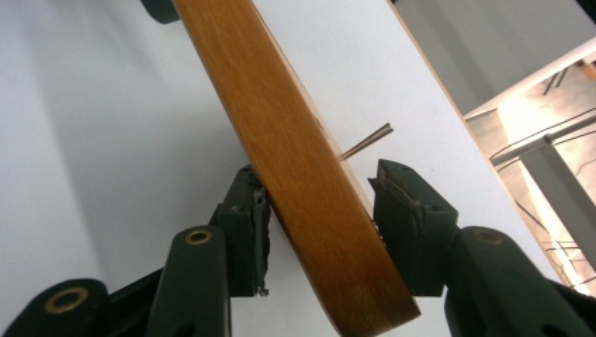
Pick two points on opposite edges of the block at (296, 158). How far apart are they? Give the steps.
Physical span ≈ 2.1 cm
Edges: (259, 177), (329, 142)
Span in pixels = √((329 - 259)² + (177 - 142)²) = 78 px
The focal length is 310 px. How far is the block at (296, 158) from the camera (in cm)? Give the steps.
Distance = focal length × physical span / span in pixels = 310 × 2.1 / 78 = 8.3 cm
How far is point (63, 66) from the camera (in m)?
0.18
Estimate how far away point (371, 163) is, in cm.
28.4
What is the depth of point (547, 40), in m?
1.30
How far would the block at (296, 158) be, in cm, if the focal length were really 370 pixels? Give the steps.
Distance = focal length × physical span / span in pixels = 370 × 2.1 / 78 = 10.0 cm
